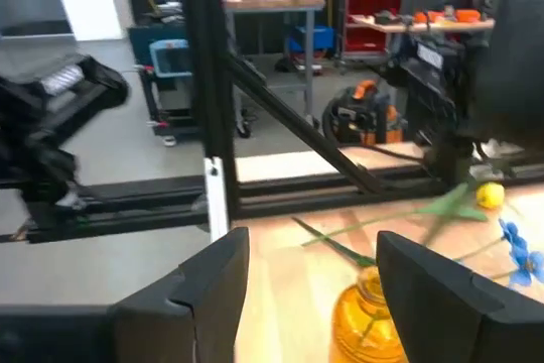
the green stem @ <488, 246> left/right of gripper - Right
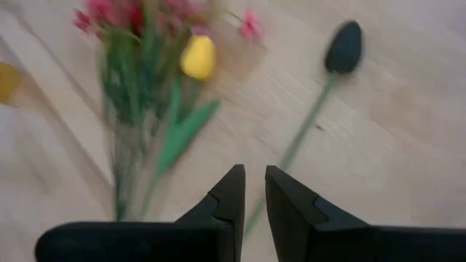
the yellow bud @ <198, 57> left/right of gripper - Left
